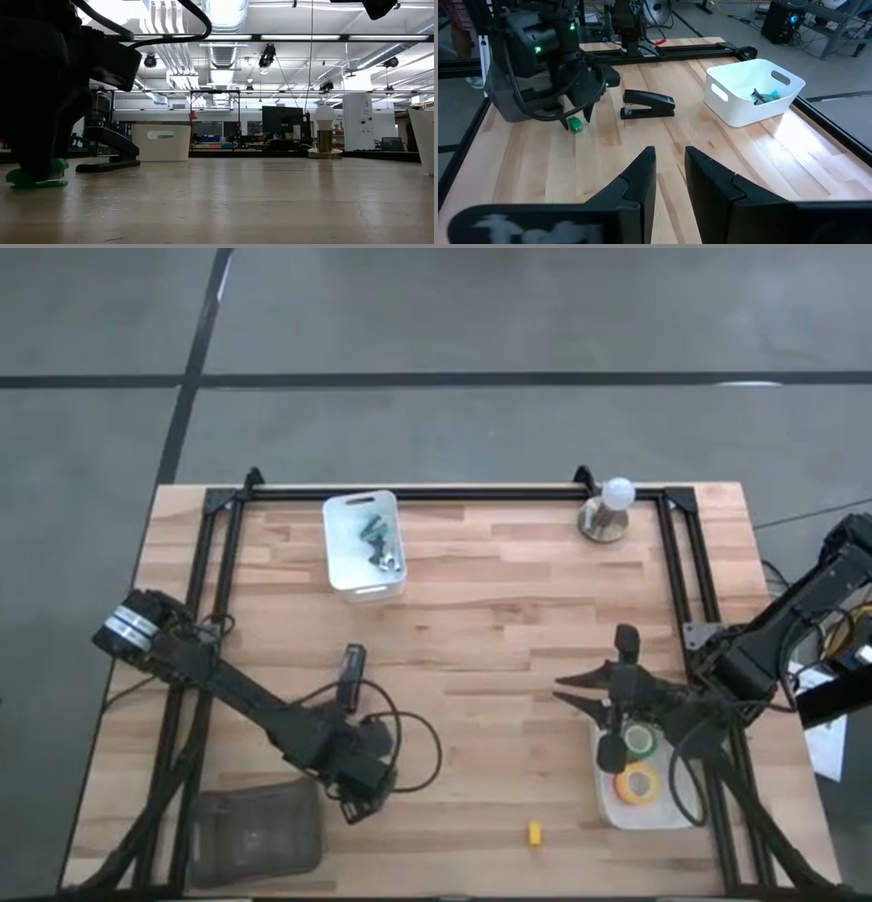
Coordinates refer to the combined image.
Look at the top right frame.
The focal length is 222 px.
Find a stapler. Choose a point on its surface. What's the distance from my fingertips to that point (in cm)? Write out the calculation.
Where the fingertips would meet: pixel (675, 158), depth ~ 10.9 cm
Stapler: pixel (649, 104), depth ~ 47.9 cm
Forward = object depth - fingertip depth = 47.9 - 10.9 = 37.0 cm
Right of the fingertips ~ -2.1 cm
Down from the fingertips ~ -5.4 cm
Total distance = sqrt(forward**2 + right**2 + down**2) = sqrt(37.0**2 + (-2.1)**2 + (-5.4)**2) = 37.5 cm
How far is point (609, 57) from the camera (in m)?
0.671
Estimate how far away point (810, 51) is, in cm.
310.1
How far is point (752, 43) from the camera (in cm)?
321.1
